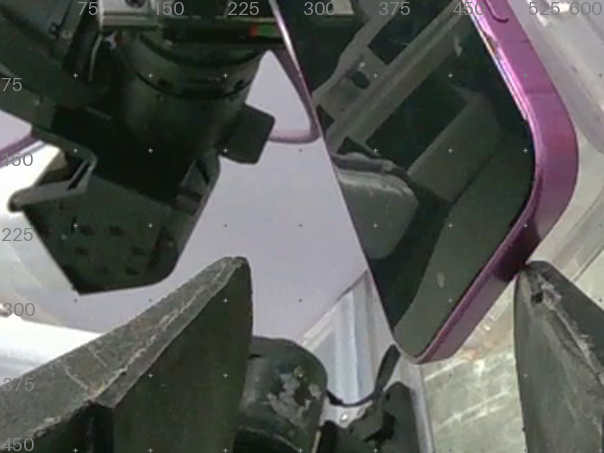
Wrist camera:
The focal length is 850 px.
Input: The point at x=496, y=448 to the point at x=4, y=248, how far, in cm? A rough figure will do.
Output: Around 29 cm.
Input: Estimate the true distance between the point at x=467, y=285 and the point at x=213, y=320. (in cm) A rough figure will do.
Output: Around 5 cm.
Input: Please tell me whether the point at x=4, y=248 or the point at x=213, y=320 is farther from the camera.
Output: The point at x=4, y=248.
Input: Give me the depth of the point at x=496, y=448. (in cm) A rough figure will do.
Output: Around 50 cm.
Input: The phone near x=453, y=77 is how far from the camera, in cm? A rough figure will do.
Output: Around 15 cm.
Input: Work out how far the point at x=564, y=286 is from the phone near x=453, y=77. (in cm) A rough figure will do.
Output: Around 5 cm.
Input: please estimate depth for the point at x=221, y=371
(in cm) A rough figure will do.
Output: Around 13 cm.
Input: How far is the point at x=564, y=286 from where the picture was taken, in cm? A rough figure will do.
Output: Around 12 cm.
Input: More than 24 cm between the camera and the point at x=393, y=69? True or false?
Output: False.
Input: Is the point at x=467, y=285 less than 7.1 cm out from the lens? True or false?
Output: False.
